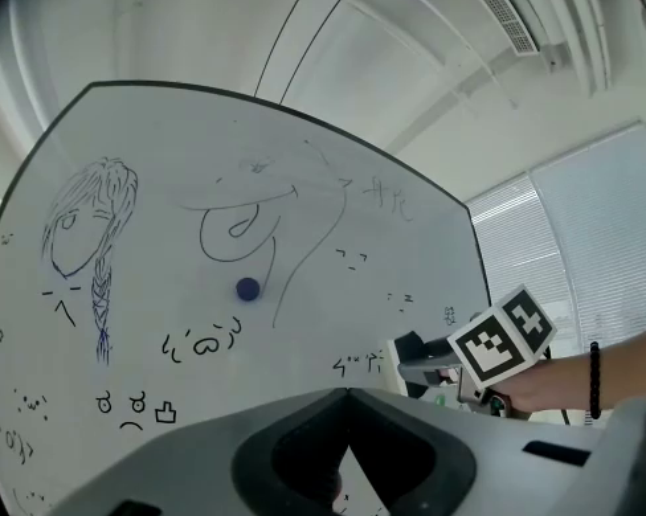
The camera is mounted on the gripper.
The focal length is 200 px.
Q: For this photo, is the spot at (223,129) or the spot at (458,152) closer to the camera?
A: spot at (223,129)
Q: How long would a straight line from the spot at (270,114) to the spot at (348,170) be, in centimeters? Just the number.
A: 20.6
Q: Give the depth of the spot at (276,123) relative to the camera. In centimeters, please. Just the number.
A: 38.6
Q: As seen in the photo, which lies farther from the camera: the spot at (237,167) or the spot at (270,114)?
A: spot at (270,114)
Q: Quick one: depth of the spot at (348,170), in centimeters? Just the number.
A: 42.2
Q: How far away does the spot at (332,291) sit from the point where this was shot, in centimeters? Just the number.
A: 30.0
